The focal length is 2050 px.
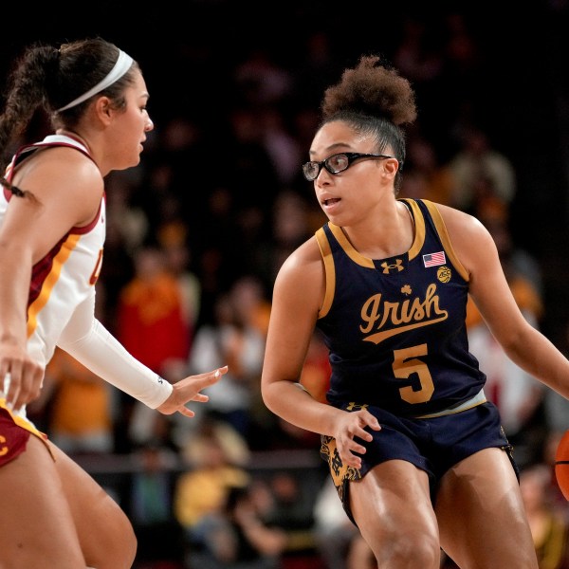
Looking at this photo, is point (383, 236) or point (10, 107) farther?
point (383, 236)

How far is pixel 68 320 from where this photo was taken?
625cm

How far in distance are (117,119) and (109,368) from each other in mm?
1026

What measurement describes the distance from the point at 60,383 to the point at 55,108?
32.3 feet

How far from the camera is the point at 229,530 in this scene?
47.5ft

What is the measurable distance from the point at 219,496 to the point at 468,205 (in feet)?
18.9

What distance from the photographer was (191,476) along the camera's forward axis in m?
15.1

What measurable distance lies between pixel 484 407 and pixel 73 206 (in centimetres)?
222

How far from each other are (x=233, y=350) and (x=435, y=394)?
378 inches

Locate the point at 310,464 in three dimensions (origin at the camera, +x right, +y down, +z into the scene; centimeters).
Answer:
(20, 139, 1587)

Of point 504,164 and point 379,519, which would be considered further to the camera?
point 504,164

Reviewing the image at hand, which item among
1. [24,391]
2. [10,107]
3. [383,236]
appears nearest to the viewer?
[24,391]

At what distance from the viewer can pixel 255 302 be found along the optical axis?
1722 centimetres

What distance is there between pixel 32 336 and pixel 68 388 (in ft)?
33.7

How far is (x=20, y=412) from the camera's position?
5816 millimetres

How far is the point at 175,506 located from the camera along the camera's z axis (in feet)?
49.9

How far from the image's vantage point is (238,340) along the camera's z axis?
16797mm

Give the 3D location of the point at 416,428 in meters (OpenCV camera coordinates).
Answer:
(0.46, 0.50, 7.06)

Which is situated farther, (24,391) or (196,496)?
(196,496)

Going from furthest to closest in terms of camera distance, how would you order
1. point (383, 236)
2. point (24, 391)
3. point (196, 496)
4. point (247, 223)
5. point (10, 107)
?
point (247, 223) > point (196, 496) > point (383, 236) > point (10, 107) > point (24, 391)

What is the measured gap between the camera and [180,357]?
56.2ft

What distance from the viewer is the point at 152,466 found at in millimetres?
15242

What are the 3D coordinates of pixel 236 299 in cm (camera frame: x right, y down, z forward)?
(-40, 12, 1716)
